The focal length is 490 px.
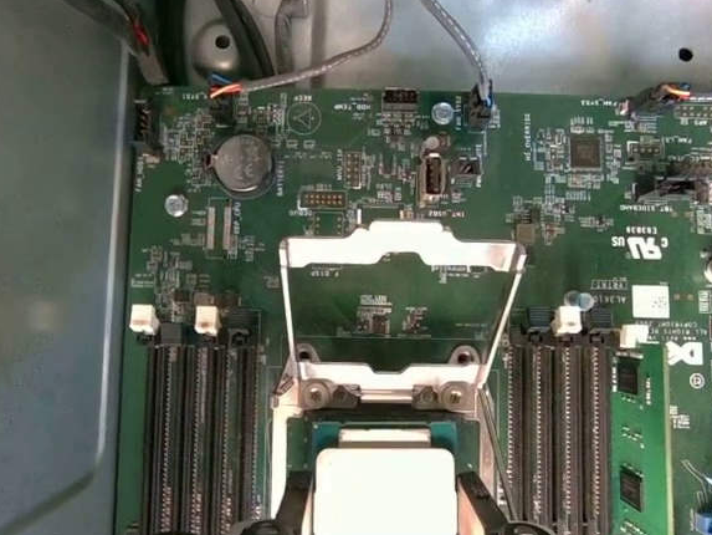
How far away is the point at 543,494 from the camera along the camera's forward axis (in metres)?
0.162

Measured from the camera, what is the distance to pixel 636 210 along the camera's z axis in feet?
0.578

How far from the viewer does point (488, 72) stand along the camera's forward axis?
0.644ft

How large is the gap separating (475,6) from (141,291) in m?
0.170

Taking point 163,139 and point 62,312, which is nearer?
point 62,312

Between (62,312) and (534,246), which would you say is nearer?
(62,312)

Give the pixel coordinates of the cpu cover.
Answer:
[290, 305]

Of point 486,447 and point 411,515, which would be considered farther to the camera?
point 486,447

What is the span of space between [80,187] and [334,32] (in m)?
0.114

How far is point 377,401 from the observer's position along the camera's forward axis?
16.3 cm

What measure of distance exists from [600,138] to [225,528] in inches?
7.42

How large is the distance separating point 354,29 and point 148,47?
80mm

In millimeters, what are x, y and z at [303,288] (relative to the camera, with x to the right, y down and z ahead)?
(-18, 7, 172)

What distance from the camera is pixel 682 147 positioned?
0.179 metres

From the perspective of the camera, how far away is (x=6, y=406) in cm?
11.4

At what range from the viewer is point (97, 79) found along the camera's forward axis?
0.156m

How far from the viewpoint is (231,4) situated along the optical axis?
19.4cm

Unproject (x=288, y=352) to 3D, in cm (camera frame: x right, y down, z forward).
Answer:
(-2.3, 2.9, 16.8)
